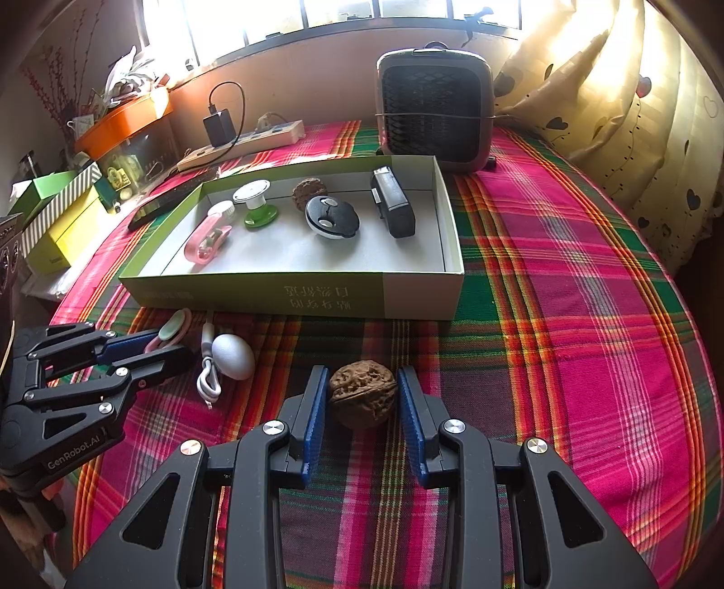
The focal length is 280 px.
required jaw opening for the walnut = 0.028 meters.
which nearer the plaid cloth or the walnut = The walnut.
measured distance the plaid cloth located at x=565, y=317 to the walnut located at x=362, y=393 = 0.130 meters.
